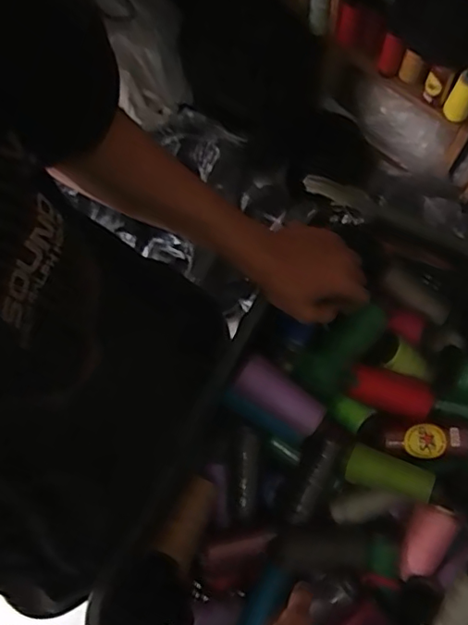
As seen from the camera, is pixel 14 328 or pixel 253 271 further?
pixel 253 271

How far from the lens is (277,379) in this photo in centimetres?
62.1

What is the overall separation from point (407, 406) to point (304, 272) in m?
0.224

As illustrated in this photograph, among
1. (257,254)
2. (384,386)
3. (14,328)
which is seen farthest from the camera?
(384,386)

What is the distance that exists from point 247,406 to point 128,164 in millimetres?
292

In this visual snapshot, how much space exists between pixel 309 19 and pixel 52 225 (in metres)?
1.073

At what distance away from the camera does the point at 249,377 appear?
0.621m

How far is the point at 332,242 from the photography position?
55.4cm

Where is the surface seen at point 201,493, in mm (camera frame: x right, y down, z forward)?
(-37, 213, 631)

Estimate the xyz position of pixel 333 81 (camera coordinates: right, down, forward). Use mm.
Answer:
(241, -535, 1347)

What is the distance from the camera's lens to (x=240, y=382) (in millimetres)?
620

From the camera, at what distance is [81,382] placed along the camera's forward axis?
13.88 inches

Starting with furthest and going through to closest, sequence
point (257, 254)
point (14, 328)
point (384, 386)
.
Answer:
point (384, 386)
point (257, 254)
point (14, 328)

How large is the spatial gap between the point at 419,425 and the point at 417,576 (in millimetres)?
179

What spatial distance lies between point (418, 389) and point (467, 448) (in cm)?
9.0

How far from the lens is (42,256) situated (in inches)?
12.17

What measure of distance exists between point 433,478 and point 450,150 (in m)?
0.921

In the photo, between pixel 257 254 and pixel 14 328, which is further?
pixel 257 254

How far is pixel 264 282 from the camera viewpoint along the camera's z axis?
1.785 ft

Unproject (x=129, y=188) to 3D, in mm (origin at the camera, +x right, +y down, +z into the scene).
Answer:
(-82, -98, 480)

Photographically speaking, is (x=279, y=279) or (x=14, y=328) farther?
(x=279, y=279)

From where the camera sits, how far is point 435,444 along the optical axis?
60.2 centimetres

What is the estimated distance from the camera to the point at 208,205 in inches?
20.12
